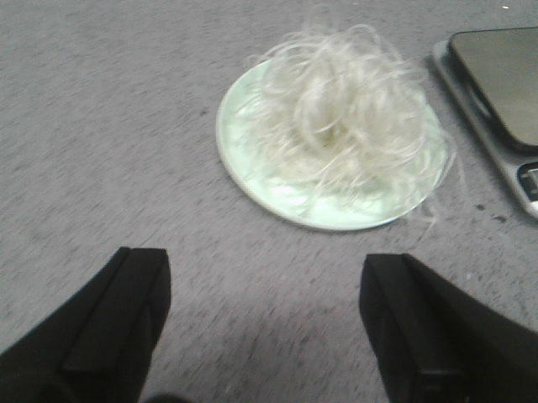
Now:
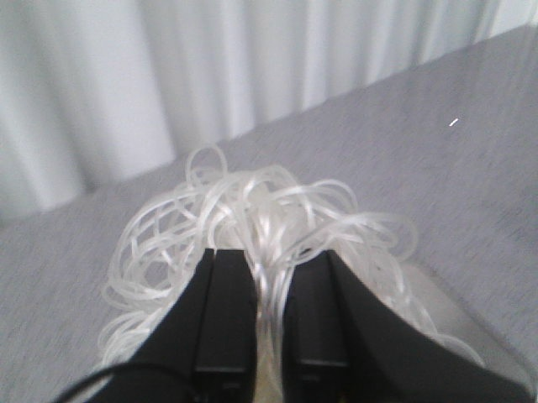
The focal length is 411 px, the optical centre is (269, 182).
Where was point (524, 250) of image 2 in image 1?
out of view
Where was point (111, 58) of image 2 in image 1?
out of view
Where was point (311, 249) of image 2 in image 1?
moved
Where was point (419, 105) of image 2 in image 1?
out of view
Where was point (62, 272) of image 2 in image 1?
out of view
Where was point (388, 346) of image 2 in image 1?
on the gripper
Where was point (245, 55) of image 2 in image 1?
out of view
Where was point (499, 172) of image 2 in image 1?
out of view
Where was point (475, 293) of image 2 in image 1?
out of view
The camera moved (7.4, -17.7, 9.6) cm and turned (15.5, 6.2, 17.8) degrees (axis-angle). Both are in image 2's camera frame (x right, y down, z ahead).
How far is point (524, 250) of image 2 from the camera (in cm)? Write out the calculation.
Same point in image 1: out of view, so can't triangulate
Depth by eye ≈ 42.6 cm
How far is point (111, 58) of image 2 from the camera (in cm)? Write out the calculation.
Same point in image 1: out of view, so can't triangulate
Depth by eye ≈ 46.9 cm
